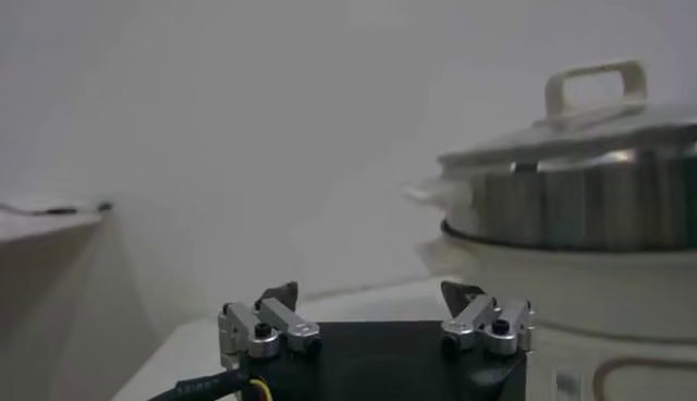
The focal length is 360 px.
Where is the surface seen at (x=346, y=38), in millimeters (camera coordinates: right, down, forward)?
(-9, -282, 610)

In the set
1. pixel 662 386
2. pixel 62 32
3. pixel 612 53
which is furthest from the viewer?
pixel 612 53

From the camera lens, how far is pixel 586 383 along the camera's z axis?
0.244m

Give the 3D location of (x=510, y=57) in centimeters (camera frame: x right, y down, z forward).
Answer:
(28.2, -26.1, 63.3)

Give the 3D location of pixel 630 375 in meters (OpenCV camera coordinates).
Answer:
(0.180, 0.111, 0.229)

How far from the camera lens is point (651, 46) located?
657 mm

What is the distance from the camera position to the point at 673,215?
0.665 feet

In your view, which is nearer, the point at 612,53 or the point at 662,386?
the point at 662,386

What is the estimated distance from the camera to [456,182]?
0.301m

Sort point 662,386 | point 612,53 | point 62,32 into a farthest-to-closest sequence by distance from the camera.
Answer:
1. point 612,53
2. point 62,32
3. point 662,386

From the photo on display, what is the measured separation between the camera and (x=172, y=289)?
0.614 m

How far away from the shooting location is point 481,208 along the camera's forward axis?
28.5 centimetres

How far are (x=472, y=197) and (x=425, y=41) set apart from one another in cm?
42.8

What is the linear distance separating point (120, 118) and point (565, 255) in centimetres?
65.6

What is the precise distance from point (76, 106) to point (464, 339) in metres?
0.691

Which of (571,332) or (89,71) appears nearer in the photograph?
(571,332)

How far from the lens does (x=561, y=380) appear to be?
25.6 centimetres

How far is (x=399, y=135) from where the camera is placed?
633 mm

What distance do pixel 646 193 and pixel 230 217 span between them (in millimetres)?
562

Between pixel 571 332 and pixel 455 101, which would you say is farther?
pixel 455 101

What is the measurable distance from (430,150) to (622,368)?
0.458 metres

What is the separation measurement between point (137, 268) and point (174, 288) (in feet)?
0.228

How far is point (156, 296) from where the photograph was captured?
2.008ft
